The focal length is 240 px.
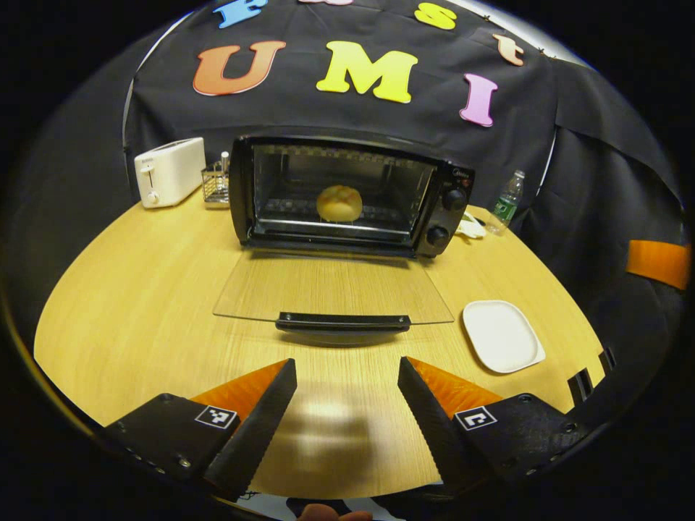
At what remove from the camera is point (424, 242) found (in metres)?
0.34

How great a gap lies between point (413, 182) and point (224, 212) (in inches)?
14.53

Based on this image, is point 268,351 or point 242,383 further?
point 268,351

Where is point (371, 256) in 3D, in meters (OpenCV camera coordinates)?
(0.037, -0.007, 0.359)

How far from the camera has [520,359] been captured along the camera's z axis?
0.697ft

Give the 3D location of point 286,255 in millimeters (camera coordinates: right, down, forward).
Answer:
(-92, -8, 339)

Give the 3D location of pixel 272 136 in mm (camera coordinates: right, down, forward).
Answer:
(-90, -166, 226)

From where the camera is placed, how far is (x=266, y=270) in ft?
1.01

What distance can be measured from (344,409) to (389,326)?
0.10 meters

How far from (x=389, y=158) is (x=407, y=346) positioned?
0.26 m

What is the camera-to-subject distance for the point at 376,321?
8.67 inches

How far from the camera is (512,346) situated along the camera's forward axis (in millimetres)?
232

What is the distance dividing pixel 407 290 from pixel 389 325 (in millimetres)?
104

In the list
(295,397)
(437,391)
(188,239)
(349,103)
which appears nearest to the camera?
(437,391)

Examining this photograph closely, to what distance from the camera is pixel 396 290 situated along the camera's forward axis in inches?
12.21

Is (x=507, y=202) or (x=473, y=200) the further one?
(x=473, y=200)

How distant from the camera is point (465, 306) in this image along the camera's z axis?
0.29 metres

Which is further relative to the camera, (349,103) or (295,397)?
(349,103)

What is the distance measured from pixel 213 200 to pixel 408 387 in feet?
1.62

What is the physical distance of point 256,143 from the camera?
22.9 cm

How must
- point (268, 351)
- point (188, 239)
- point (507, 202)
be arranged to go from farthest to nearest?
point (507, 202), point (188, 239), point (268, 351)

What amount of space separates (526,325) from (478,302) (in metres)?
0.10

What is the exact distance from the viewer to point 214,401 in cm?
7.5
